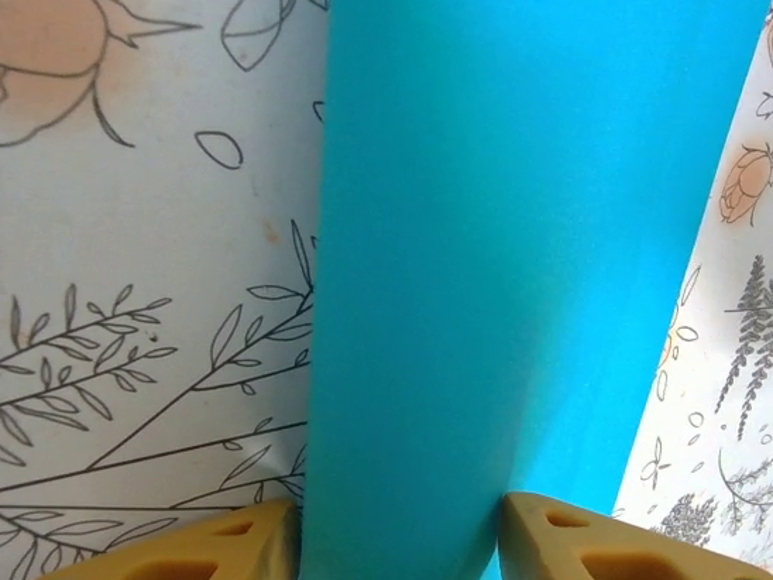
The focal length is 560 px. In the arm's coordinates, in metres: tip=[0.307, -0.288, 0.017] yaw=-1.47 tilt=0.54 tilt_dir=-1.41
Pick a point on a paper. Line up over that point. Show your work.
Paper: pixel (735, 470)
Spot straight below the gripper: (397, 523)
Offset right in the picture ≈ 0.143 m
Offset up in the picture ≈ -0.060 m (measured in the arm's xy plane; from this camera angle, the point appears above the landing spot)
Picture right, in the arm's axes = (cos(yaw), sin(yaw)) = (cos(-1.47), sin(-1.47)) = (0.101, -0.995)
Picture up, in the arm's axes = (-sin(yaw), cos(yaw)) = (0.995, 0.101)
Move = offset right * picture right + offset up * picture up = 0.143 * (0.101, -0.995) + (-0.060) * (0.995, 0.101) = (-0.045, -0.148) m
Goal = tip + move = (0.307, -0.288) + (-0.045, -0.148) = (0.262, -0.436) m
Length of the move = sqrt((-0.045)^2 + (-0.148)^2) = 0.155 m
Lined up before the move (within 0.02 m)? 0.155 >= 0.02, so no
